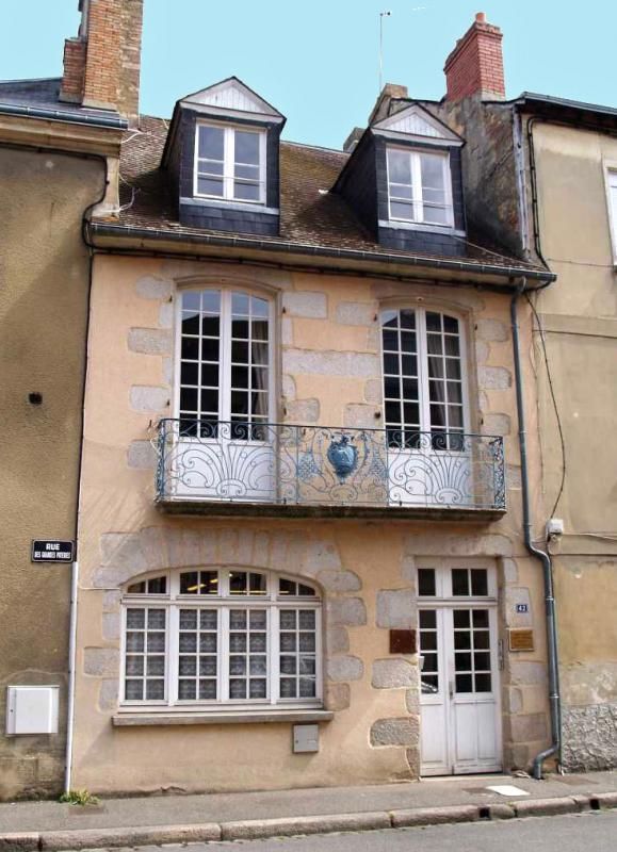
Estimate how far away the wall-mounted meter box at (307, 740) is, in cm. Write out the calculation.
Endpoints: (305, 724), (305, 754)
Real size ~ 29.9 cm
Size in pixels = 754 - 724 = 30 px
Focal length ~ 880 px
Distance from the camera = focal length * real size / size in pixels = 880 * 29.9 / 30 = 877.1 cm
